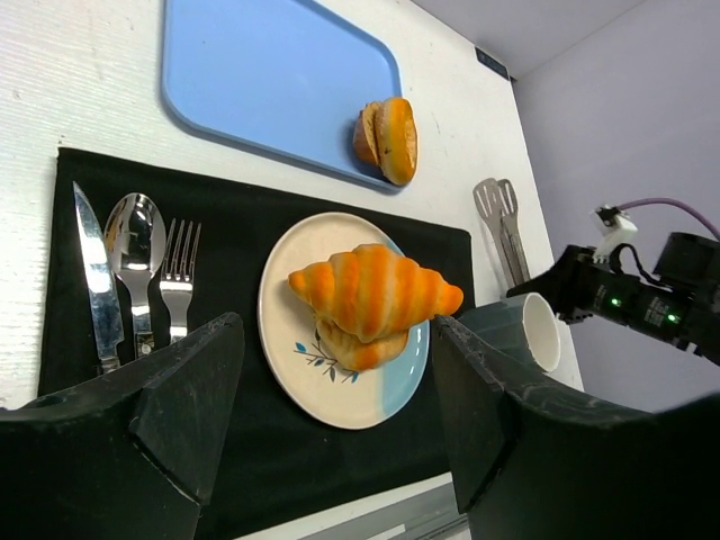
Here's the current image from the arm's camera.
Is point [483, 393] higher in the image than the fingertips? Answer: no
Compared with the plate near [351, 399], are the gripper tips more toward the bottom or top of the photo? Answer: top
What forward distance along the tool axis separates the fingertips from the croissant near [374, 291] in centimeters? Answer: 13.2 centimeters
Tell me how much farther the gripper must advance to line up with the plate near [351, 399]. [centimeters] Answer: 8.9 centimeters
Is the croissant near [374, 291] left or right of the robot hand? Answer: right
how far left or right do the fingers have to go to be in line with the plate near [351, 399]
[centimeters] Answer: 0.5 centimeters right
